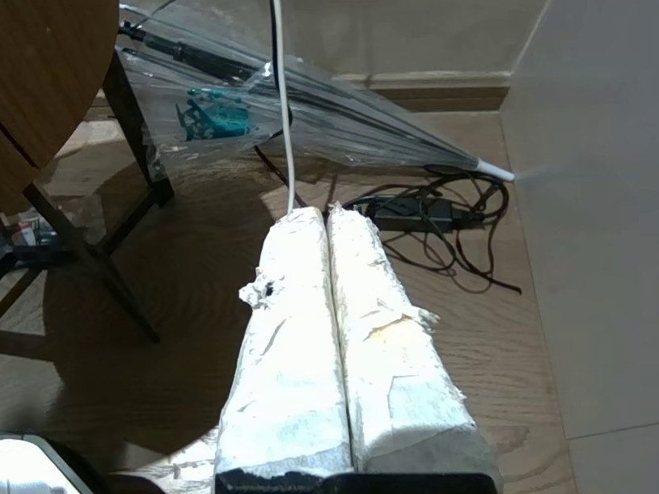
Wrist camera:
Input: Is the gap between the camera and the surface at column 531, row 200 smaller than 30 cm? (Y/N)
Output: N
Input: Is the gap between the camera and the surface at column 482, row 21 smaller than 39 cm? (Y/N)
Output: N
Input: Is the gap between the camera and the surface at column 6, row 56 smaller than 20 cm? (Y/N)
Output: N
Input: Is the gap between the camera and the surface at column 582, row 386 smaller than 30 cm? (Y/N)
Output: N
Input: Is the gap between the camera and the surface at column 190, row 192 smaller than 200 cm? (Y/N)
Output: Y
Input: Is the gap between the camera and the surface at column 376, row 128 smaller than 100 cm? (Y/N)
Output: Y
